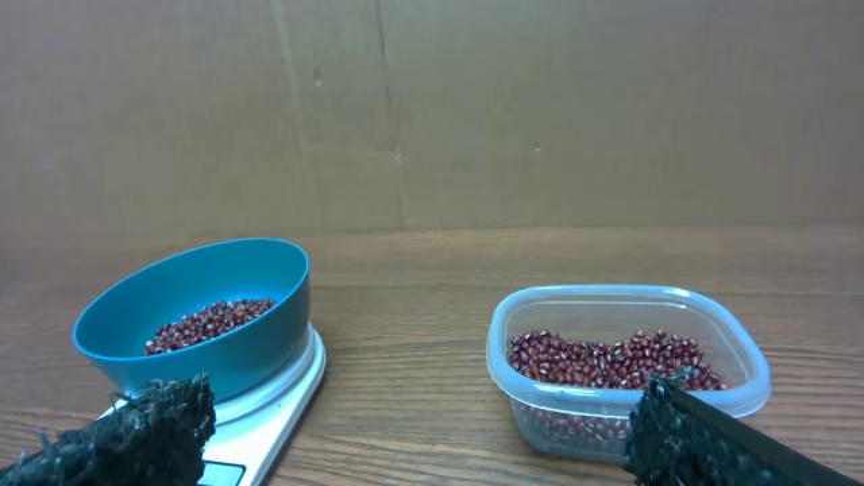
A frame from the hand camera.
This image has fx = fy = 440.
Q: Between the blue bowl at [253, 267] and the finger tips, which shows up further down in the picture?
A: the finger tips
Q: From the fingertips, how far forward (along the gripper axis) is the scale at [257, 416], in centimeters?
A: 16.0 cm
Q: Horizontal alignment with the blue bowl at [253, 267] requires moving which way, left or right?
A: left
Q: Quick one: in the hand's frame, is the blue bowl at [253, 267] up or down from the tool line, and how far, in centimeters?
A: down: 12.3 cm
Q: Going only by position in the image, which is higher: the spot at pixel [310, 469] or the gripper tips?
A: the gripper tips
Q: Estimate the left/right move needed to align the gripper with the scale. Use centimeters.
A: left: 12.4 cm
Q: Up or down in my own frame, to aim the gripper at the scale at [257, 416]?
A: down
